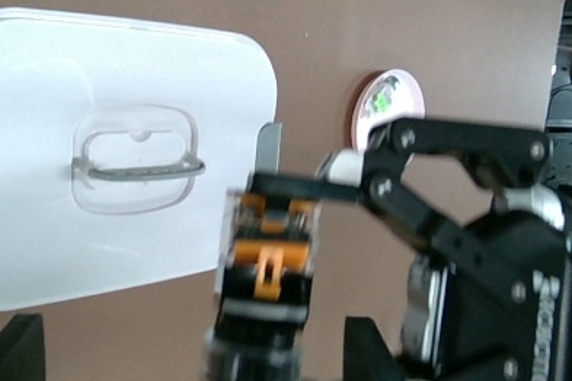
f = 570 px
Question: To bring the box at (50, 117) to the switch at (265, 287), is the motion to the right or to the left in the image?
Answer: right

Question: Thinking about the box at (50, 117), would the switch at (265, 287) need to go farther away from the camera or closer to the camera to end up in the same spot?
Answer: farther

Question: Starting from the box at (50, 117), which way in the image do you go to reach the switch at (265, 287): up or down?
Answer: down

